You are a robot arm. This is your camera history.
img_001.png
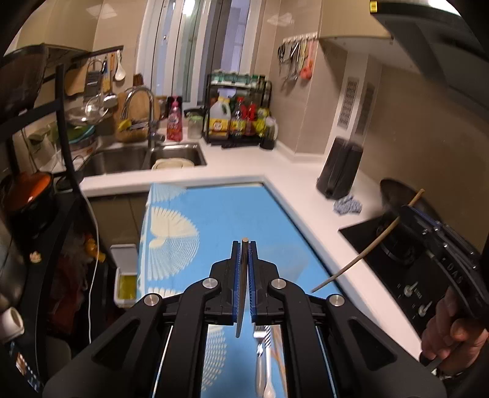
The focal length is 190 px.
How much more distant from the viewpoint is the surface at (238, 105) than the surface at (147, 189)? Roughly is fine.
351 millimeters.

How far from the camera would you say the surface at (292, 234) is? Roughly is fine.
605 millimeters.

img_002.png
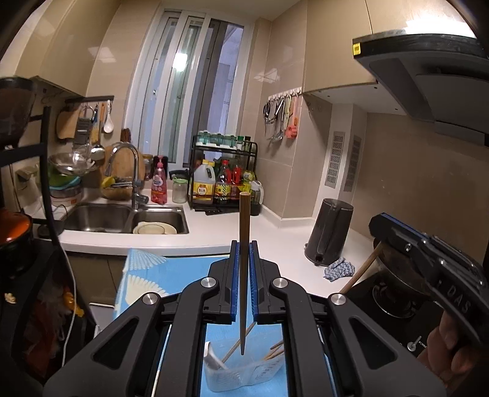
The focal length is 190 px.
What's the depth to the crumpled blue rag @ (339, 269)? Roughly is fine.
596 millimeters.

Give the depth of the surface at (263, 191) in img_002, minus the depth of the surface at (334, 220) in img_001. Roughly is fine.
426 millimeters.

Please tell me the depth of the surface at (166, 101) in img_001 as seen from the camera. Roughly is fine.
979 millimeters.

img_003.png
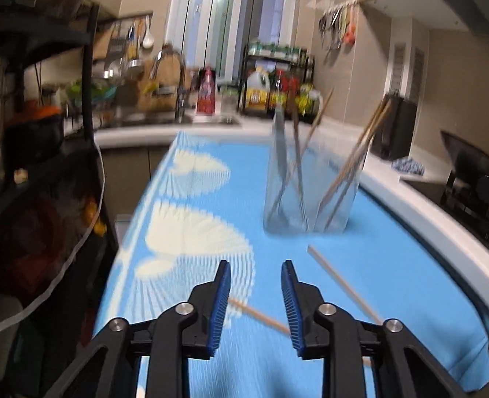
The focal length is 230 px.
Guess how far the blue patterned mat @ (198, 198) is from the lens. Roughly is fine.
414 millimeters.

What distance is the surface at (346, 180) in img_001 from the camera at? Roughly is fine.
671 millimeters.

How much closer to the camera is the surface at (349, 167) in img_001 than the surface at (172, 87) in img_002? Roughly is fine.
398 millimeters.

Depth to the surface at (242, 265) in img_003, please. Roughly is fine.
278 millimeters.

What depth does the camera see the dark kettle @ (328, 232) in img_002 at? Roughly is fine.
600 millimeters.

